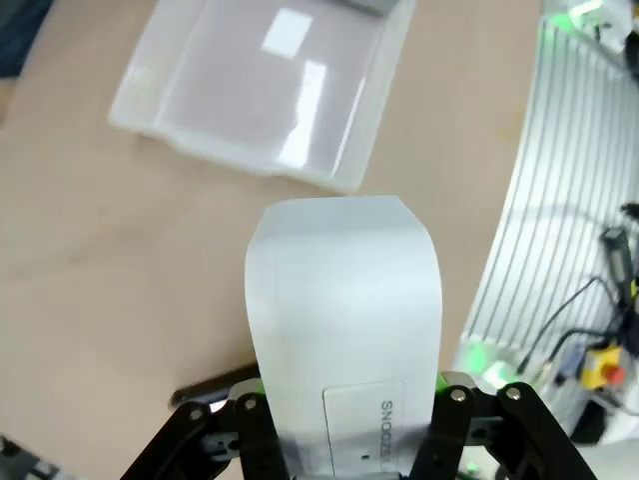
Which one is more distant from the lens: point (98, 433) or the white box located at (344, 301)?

Point (98, 433)

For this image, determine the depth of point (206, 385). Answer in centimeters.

~35.5 cm

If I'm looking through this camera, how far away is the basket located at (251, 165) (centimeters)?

~33.6 cm

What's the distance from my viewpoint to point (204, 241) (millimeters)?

~340 mm

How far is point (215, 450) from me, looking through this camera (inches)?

~3.8 in

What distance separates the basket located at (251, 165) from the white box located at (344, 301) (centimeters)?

~28.5 cm

